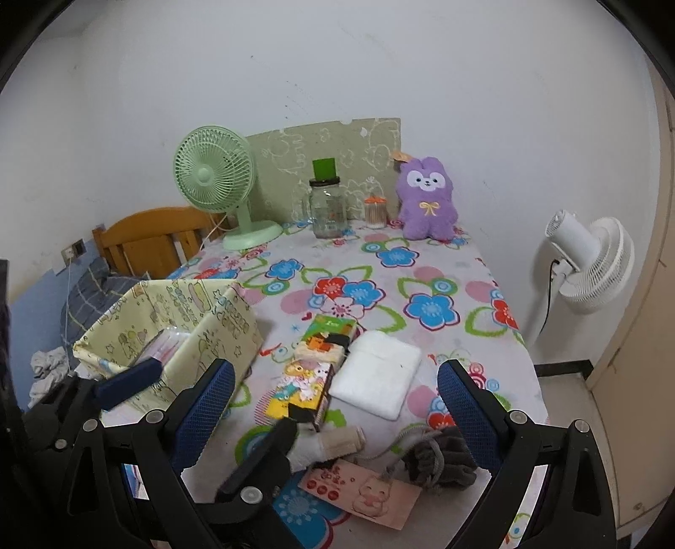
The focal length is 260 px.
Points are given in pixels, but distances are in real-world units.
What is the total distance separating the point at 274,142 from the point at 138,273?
3.073ft

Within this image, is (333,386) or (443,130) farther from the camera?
(443,130)

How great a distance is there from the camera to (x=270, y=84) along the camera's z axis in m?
0.536

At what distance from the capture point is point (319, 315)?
0.327 meters

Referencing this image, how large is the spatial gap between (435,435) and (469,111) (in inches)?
27.58

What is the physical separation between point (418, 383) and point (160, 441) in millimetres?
245

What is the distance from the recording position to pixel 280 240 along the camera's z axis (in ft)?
2.103

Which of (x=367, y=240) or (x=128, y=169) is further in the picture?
(x=128, y=169)

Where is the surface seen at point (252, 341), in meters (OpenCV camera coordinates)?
(-0.100, 0.062, 0.297)

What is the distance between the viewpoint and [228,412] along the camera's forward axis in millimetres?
239

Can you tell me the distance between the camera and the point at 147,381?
127mm

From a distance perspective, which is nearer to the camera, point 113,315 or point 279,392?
point 279,392

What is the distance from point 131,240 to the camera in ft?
2.969

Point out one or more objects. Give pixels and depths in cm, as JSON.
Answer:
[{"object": "purple plush", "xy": [426, 199], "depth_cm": 52.6}, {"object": "beige rolled cloth", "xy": [338, 441], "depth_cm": 19.0}, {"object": "white folded cloth", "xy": [378, 374], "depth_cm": 23.9}, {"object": "pink card", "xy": [363, 494], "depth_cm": 15.2}, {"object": "colourful packet", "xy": [306, 376], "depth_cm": 24.9}, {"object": "small orange-lidded jar", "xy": [376, 209], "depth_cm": 60.3}]

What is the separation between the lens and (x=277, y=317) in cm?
37.3

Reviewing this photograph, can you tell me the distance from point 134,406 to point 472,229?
0.825m

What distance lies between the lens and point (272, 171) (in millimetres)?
685

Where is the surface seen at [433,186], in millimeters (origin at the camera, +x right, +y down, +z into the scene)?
(223, -235, 527)
